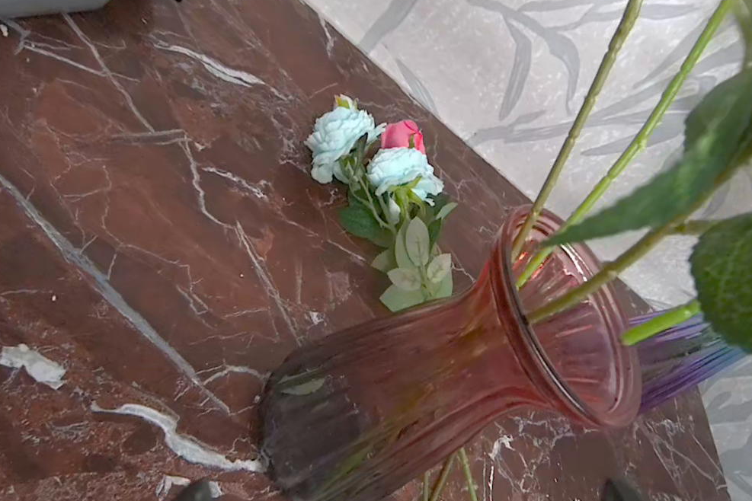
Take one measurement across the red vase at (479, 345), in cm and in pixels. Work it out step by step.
Physical size ≈ 21.2 cm
Opposite edges: (263, 415), (615, 302)
Size in pixels = √((615 − 263)² + (415 − 302)²) = 370 px
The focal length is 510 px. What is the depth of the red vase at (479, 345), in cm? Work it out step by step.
Depth = focal length × physical size / size in pixels = 510 × 21.2 / 370 = 29.2 cm
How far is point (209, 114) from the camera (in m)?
0.43
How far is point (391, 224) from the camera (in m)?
0.49
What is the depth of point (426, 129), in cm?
66.3
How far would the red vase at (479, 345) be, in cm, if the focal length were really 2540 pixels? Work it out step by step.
Depth = focal length × physical size / size in pixels = 2540 × 21.2 / 370 = 145.5 cm
